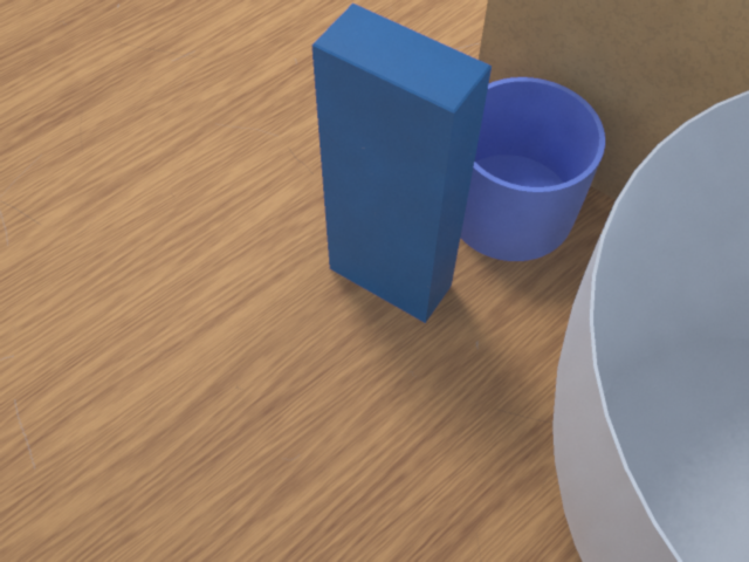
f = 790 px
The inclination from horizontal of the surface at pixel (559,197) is 90°.
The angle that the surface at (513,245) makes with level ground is 88°.
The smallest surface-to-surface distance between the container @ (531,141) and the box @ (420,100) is 0.03 m.
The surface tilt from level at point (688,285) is 70°.
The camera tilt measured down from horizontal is 60°.
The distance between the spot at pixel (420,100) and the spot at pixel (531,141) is 0.20 m.
